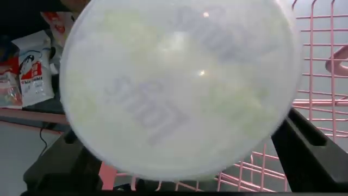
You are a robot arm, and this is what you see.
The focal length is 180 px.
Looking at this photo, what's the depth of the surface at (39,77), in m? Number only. 0.518
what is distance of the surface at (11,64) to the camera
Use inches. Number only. 22.5
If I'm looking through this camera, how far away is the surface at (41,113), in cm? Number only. 53.0
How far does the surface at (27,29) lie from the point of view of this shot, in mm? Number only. 629
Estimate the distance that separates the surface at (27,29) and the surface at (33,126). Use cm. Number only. 75.9
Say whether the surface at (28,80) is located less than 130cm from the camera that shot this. yes
